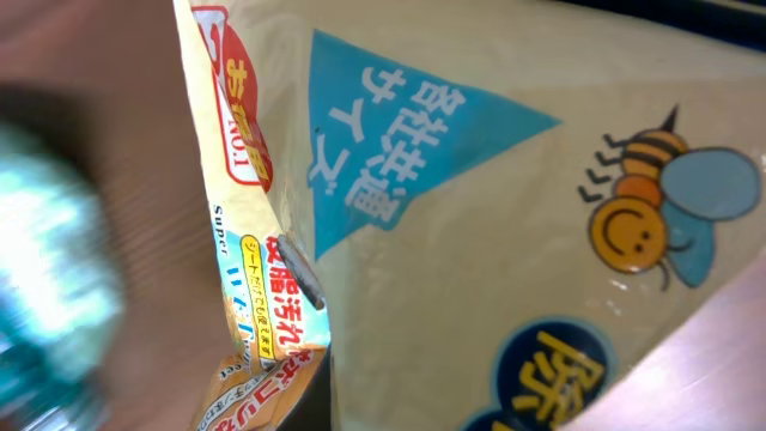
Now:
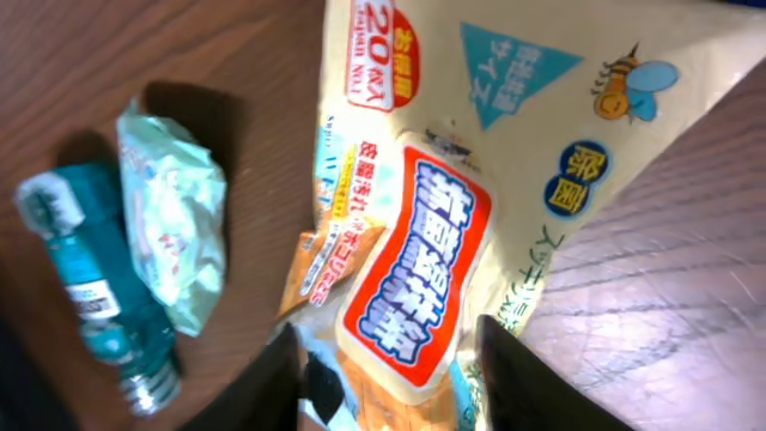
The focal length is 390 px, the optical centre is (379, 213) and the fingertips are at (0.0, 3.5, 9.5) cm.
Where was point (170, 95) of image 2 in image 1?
[9, 94]
